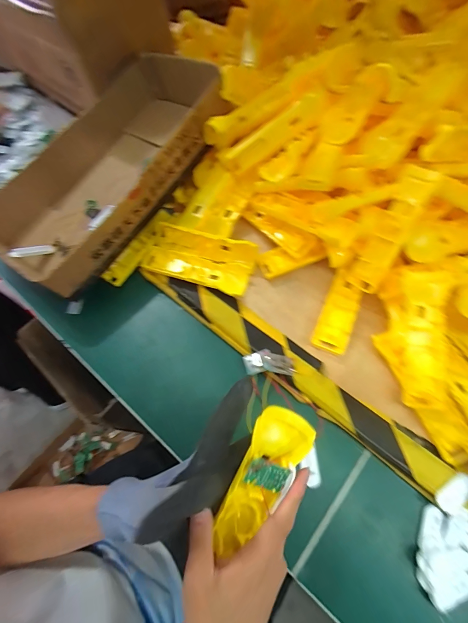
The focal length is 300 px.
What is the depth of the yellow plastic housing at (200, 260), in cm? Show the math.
Edges: (150, 240), (253, 271)
Physical span ≈ 16.7 cm
Apparent span = √((253 - 150)² + (271 - 240)²) = 108 px
Depth = focal length × physical span / apparent span = 300 × 16.7 / 108 = 46.4 cm
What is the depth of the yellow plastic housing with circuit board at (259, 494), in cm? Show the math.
Edges: (287, 408), (221, 563)
Physical span ≈ 14.8 cm
Apparent span = √((287 - 221)² + (563 - 408)²) = 168 px
Depth = focal length × physical span / apparent span = 300 × 14.8 / 168 = 26.4 cm
